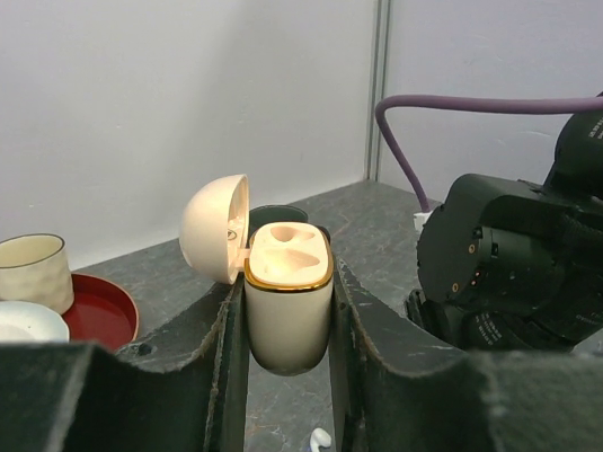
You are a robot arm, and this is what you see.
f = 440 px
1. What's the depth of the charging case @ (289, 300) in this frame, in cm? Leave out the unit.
10.3
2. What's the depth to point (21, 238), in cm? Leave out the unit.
55.3
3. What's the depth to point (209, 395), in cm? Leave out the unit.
6.7
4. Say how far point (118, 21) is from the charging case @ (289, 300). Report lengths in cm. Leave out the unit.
65.7
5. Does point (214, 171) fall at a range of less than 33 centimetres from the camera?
No.
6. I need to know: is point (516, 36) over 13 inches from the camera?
Yes.
